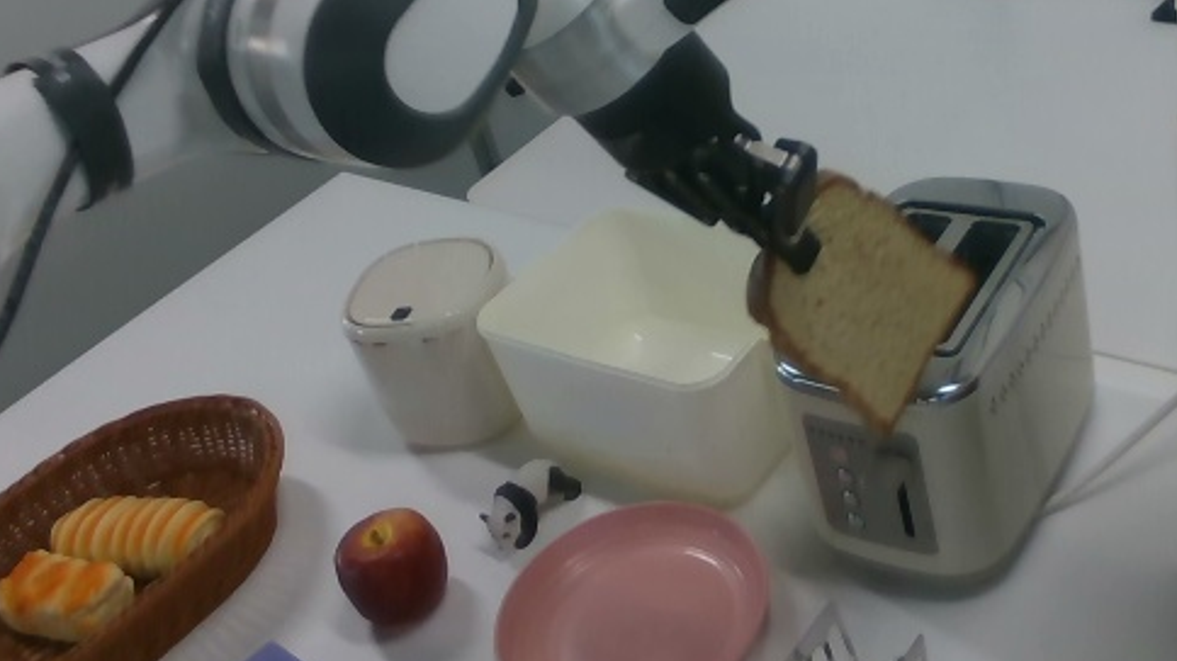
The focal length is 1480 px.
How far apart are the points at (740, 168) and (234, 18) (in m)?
0.255
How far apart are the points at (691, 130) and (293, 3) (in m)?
0.210
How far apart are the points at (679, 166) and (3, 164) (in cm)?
32.5
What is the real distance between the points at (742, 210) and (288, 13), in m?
0.271
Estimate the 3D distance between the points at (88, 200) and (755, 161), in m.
0.312
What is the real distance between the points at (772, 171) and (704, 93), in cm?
5.7
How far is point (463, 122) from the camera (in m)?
0.618
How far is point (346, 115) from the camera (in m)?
0.590
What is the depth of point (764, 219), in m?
0.787
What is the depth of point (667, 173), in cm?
77.5
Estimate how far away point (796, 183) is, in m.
0.737
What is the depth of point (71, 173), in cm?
61.9
